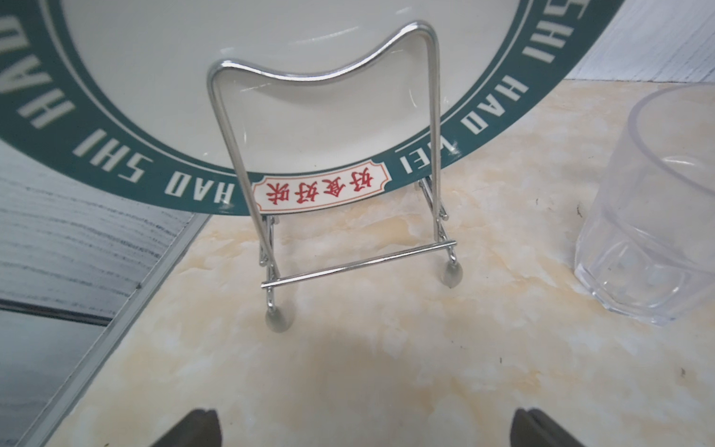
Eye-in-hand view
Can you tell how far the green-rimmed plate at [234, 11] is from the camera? Somewhere near 9.4 cm.
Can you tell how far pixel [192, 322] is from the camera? Somewhere near 19.7 cm.
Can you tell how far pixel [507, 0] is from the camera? Somewhere near 10.8 cm.
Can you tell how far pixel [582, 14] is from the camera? Somewhere near 10.9 cm.
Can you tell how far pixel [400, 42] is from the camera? Somewhere near 11.3 cm.
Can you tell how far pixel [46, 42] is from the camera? Somewhere near 7.9 cm.
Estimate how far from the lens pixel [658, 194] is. Close to 13.1 cm.
